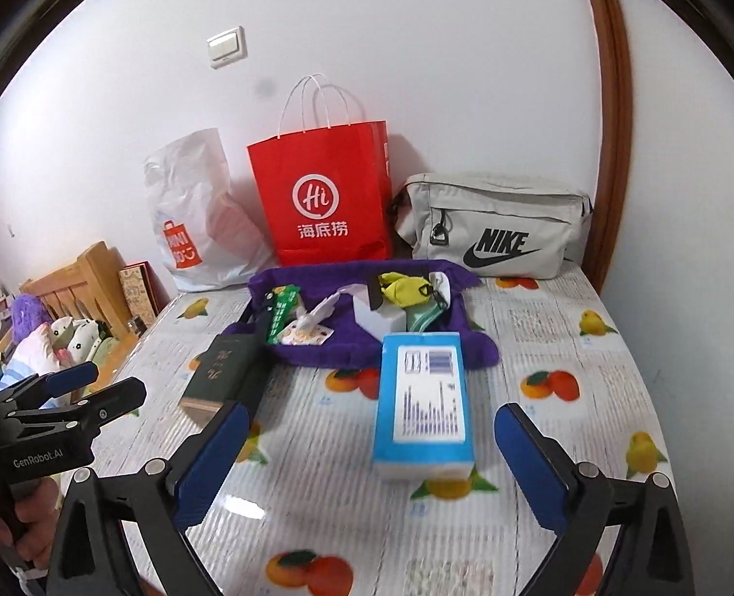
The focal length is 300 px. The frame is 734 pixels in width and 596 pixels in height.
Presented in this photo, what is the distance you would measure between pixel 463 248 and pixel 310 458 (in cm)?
40.0

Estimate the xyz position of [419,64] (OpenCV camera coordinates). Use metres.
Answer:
(0.096, -0.451, 0.441)

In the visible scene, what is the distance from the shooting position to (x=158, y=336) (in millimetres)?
493

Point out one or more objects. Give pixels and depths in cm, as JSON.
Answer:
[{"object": "purple cloth", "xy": [358, 351], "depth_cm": 36.7}, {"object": "twisted white wrap", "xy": [317, 312], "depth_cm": 44.3}, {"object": "yellow pouch", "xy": [405, 285], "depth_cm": 38.1}, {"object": "dark green box", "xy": [220, 373], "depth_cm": 31.8}, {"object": "blue tissue pack", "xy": [422, 402], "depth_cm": 26.7}]

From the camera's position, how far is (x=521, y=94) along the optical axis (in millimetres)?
437

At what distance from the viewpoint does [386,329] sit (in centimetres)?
38.4

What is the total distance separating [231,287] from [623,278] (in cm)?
86.5

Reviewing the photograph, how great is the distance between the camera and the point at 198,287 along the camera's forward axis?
1.915 ft

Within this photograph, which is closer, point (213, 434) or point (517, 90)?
point (213, 434)

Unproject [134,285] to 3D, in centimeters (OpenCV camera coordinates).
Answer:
(-78.5, -5.8, 78.9)

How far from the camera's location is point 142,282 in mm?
778

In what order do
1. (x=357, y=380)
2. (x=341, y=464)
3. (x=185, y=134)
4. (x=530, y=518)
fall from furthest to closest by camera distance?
1. (x=185, y=134)
2. (x=357, y=380)
3. (x=341, y=464)
4. (x=530, y=518)

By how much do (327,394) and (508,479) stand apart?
235 mm

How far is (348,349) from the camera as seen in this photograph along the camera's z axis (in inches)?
14.46

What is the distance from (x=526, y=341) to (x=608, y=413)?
0.162 metres

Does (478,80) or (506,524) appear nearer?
(506,524)

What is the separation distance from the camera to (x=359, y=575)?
0.179m

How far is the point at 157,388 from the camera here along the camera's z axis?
15.04 inches
